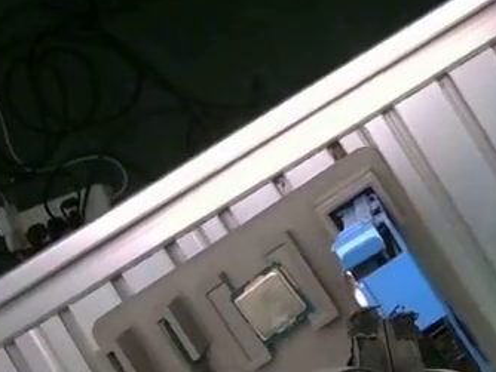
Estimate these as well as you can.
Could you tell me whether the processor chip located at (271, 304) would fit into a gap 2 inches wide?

Yes

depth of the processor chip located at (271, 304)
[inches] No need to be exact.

Along the camera's viewing axis, the processor chip located at (271, 304) is 13 inches out.

